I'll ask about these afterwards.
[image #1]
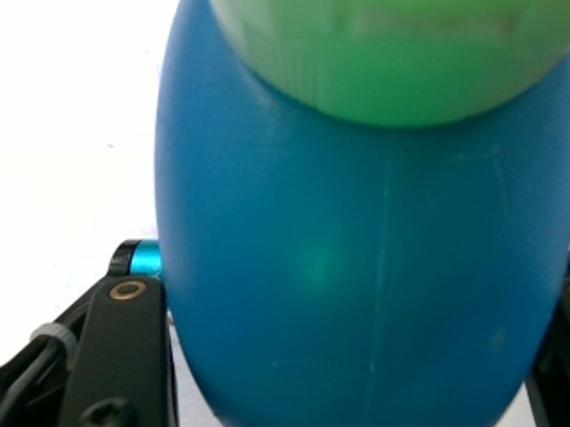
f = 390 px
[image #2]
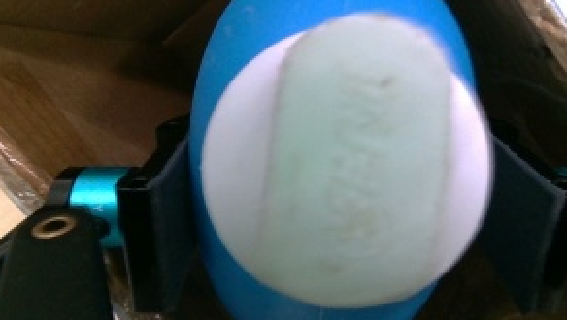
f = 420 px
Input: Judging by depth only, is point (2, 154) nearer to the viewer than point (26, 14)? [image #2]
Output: yep
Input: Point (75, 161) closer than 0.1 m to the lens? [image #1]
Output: nope
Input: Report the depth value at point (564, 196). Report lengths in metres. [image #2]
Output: Its depth is about 0.071 m.
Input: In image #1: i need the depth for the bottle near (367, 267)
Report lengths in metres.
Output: It's roughly 0.054 m from the lens.
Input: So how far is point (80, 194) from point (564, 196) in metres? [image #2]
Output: 0.084 m
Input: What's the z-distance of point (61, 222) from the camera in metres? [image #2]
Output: About 0.069 m.
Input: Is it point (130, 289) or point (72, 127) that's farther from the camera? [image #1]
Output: My answer is point (72, 127).
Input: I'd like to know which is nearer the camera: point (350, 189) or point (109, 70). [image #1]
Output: Point (350, 189).
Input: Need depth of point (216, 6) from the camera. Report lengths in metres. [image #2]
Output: Approximately 0.226 m.
